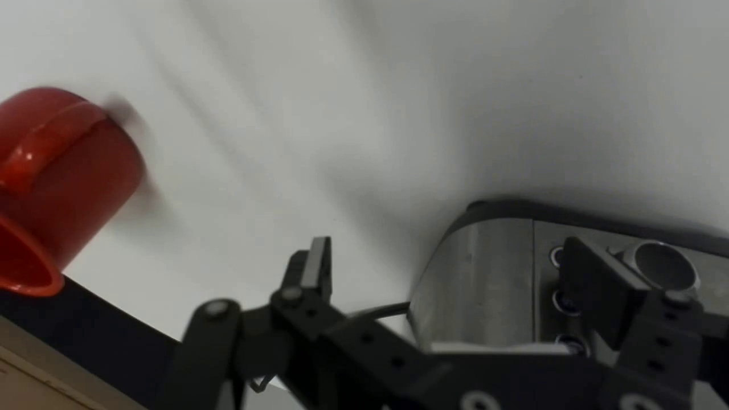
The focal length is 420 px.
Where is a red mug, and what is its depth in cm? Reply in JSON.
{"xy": [72, 165], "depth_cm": 20.9}
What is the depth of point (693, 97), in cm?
15.1
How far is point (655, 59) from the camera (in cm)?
14.6
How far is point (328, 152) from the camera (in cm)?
21.4
